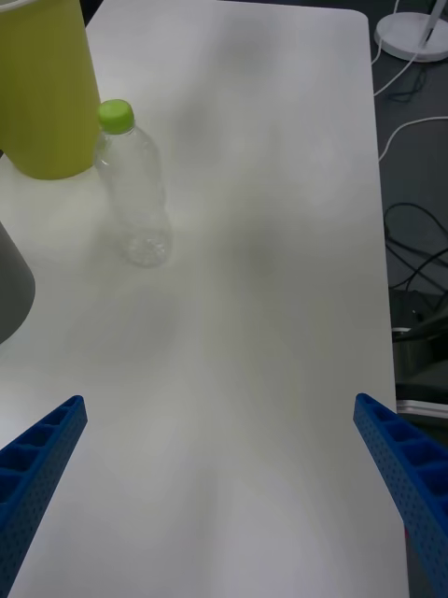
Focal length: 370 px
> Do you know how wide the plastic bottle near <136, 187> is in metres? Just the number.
0.060
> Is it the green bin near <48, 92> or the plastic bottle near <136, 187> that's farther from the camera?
green bin
